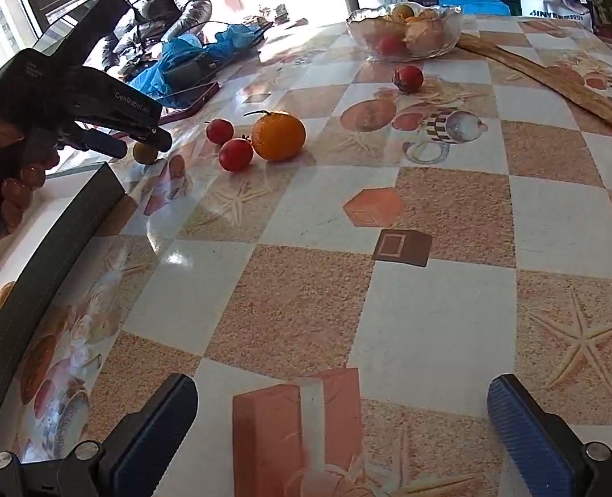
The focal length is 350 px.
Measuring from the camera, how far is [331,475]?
0.100 m

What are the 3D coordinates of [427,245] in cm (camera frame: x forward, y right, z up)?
(15.1, 5.5, 0.2)

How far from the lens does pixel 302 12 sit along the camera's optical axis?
1.138 meters

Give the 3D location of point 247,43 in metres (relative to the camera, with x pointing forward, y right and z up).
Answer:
(0.452, -0.093, 0.304)

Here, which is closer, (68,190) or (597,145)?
(597,145)

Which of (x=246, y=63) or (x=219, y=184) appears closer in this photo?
(x=219, y=184)

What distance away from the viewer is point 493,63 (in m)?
0.270

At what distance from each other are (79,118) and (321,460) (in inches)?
9.58

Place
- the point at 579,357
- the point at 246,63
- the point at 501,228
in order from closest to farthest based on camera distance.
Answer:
the point at 579,357 → the point at 501,228 → the point at 246,63

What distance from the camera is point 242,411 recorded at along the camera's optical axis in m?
0.124

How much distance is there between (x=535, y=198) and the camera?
15.1cm

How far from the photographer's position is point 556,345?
10.3 centimetres

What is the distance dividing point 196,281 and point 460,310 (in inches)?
5.12

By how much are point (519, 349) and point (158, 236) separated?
21.1 centimetres

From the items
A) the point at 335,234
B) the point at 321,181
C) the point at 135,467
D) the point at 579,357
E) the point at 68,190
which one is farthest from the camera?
the point at 68,190

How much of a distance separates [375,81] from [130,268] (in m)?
0.249

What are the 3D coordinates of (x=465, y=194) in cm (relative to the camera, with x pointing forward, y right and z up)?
(16.6, 8.1, 2.9)

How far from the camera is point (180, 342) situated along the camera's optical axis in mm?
155

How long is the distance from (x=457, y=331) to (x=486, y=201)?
7.5 centimetres

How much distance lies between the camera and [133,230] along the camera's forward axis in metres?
0.233

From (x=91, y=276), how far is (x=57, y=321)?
4.2cm

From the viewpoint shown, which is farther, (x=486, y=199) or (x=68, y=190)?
(x=68, y=190)

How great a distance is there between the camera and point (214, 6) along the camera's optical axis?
120.1 centimetres
